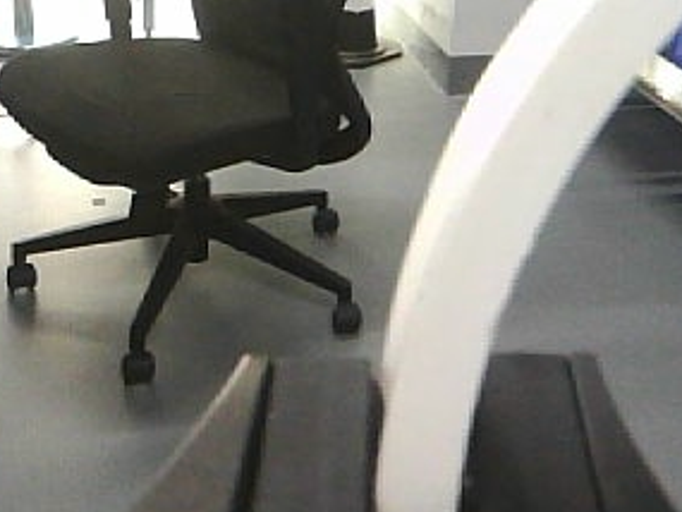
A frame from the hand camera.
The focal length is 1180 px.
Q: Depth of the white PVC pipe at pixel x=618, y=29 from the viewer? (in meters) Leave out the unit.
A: 0.08
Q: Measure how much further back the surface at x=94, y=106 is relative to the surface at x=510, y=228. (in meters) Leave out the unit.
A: 1.85
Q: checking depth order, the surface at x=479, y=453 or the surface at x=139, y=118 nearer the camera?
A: surface at x=479, y=453
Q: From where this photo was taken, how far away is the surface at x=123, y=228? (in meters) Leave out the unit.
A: 2.16
